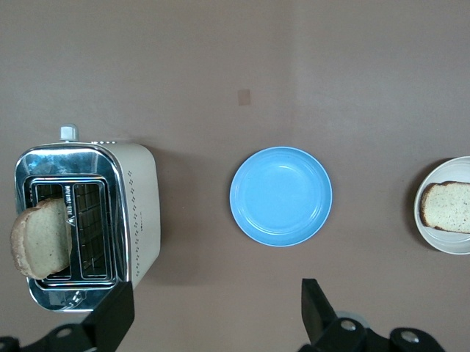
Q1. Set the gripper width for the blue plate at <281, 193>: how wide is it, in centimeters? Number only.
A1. 19.8

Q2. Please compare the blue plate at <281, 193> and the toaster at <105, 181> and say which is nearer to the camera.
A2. toaster

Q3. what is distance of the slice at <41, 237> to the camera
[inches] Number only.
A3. 14.9

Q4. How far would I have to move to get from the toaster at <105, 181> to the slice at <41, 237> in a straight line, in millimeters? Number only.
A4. 112

